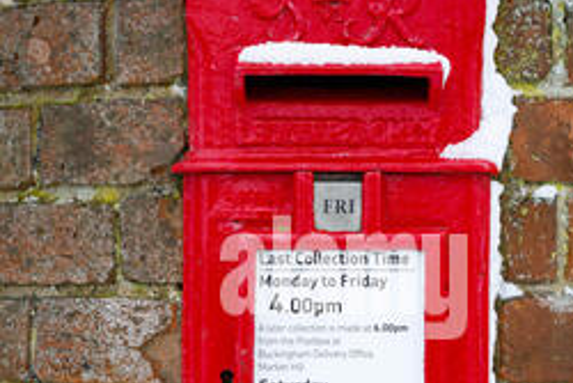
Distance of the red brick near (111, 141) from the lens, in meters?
About 0.913 m

